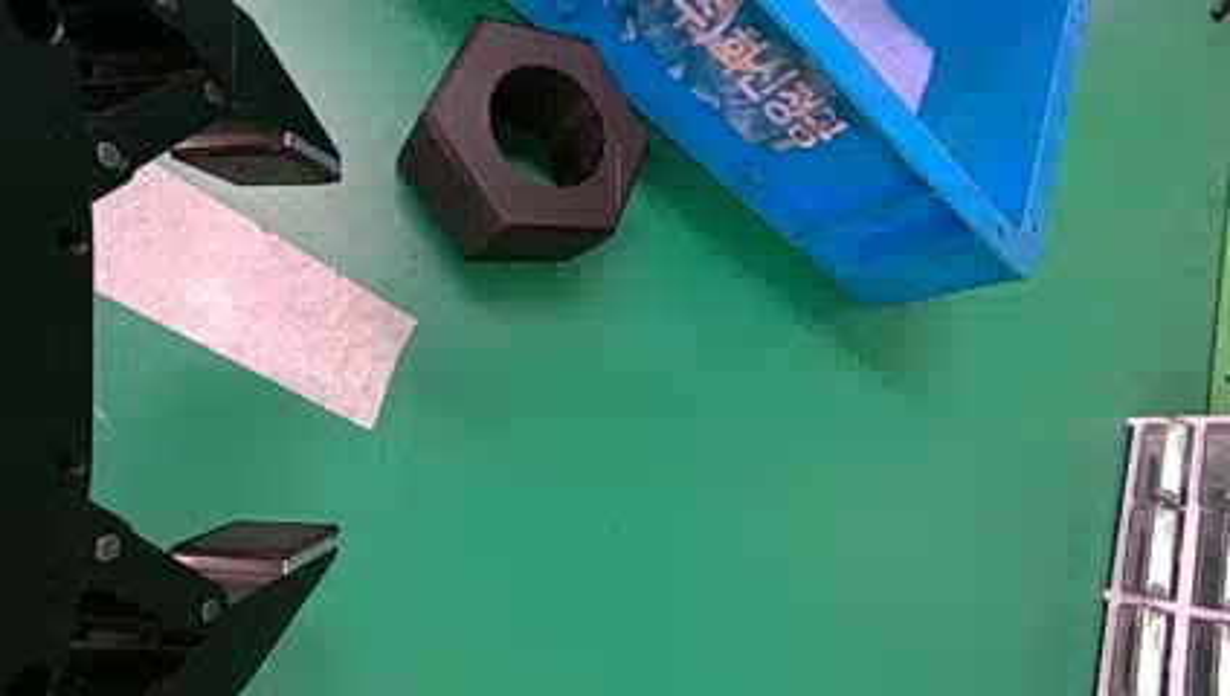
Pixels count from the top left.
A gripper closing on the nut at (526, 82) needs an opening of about 8.4 centimetres.
